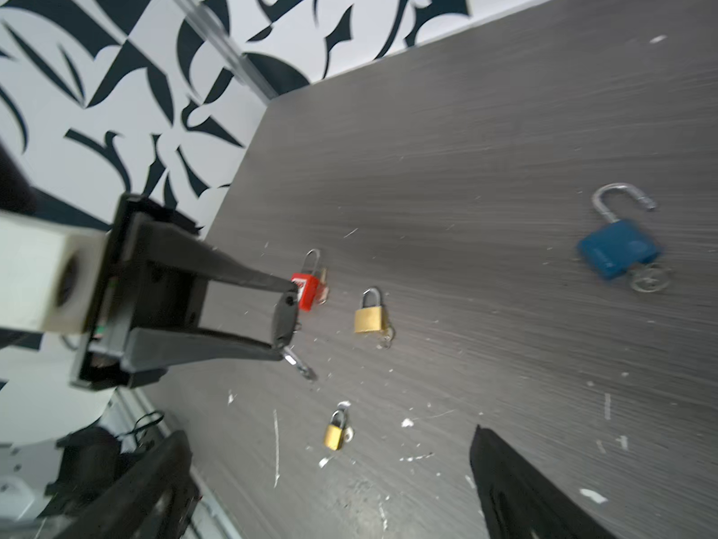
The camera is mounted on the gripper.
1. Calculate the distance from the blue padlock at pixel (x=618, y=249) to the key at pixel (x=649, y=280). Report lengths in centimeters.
I'd say 2.8 centimeters.
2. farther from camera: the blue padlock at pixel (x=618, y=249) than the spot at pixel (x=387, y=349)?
no
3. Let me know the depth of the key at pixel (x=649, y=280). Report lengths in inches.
About 9.8 inches.
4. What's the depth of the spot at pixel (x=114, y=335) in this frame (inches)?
I'd say 5.7 inches.
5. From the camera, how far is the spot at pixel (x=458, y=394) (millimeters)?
That's 285 millimeters.
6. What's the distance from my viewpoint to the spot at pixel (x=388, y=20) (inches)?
The depth is 21.7 inches.
